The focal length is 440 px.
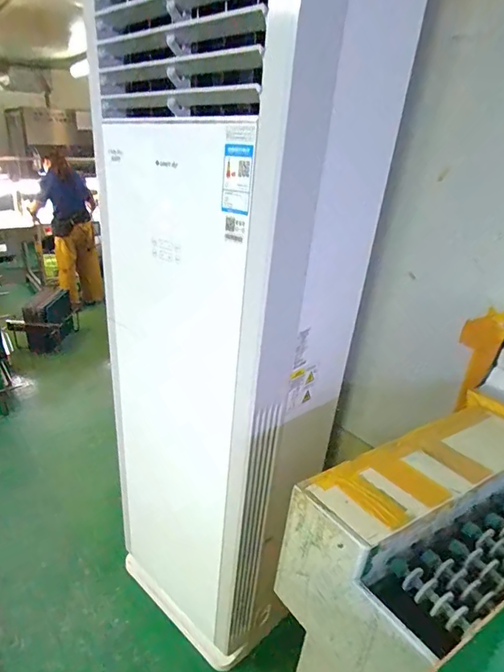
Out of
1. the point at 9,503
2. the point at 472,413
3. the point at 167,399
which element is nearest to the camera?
the point at 472,413

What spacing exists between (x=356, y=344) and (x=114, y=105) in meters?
0.804

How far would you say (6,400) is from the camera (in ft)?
7.628

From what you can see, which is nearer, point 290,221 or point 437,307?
point 290,221

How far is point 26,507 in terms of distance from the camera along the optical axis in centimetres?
184.2

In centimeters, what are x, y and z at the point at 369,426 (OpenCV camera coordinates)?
(30.0, 25.5, 120.1)

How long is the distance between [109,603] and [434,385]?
53.05 inches

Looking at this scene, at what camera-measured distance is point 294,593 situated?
704 millimetres

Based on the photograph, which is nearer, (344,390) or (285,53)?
(285,53)

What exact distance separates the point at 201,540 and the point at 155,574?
0.229m

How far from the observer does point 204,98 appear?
0.828 metres

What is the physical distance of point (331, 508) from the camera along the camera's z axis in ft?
2.057

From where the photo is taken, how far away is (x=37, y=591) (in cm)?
143.1

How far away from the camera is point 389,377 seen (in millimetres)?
1176

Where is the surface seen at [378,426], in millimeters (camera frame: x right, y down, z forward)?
(316, 251, 1183)

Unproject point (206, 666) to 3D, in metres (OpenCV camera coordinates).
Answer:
(-0.155, 1.109, 1.321)

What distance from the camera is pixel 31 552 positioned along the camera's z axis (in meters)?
1.608

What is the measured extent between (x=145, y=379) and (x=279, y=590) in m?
0.802

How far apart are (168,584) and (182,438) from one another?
0.585m

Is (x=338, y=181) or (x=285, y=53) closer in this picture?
(x=285, y=53)

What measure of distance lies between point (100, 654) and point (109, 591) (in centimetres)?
22.7

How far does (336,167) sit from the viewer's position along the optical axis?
2.728 ft

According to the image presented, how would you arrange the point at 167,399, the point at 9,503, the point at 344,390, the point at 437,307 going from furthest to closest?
the point at 9,503 → the point at 167,399 → the point at 344,390 → the point at 437,307
